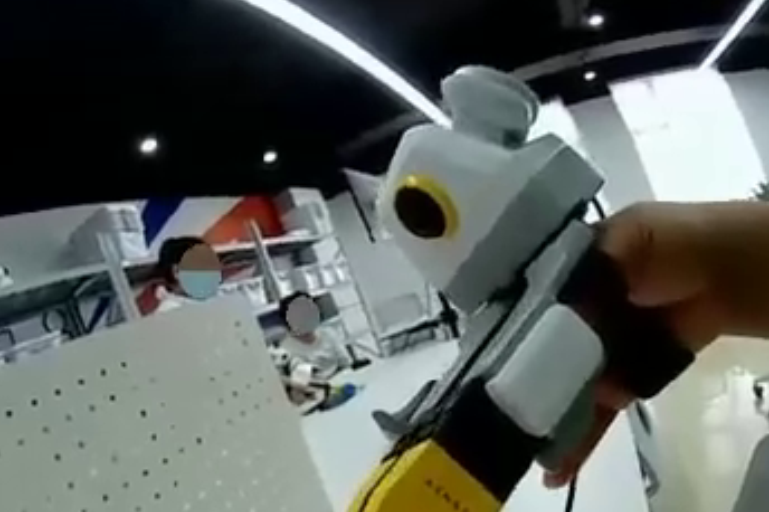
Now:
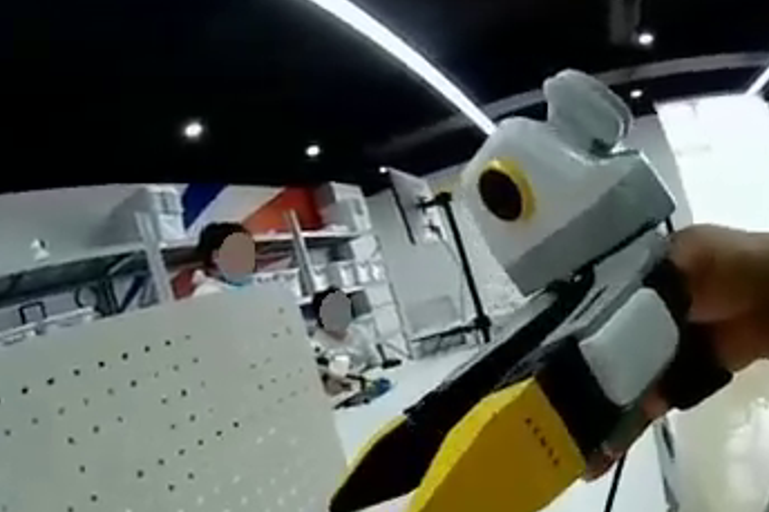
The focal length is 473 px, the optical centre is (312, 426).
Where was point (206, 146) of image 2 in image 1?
[162, 160]
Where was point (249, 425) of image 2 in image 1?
[213, 440]
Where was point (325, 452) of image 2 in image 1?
[293, 461]
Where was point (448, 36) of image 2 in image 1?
[398, 33]
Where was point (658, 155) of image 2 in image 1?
[611, 136]
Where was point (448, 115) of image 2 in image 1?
[401, 111]
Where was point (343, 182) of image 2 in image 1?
[301, 186]
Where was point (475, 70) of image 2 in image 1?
[426, 64]
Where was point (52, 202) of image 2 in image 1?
[13, 228]
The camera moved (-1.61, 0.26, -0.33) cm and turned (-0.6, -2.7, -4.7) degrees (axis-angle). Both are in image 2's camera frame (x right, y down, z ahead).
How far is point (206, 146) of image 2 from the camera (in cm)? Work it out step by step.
Match in image 1: (162, 160)
Lens distortion: too large to triangulate
Depth ≈ 353.4 cm
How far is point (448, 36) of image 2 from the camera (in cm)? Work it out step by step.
Match in image 1: (398, 33)
Lens distortion: too large to triangulate
Depth ≈ 259.9 cm
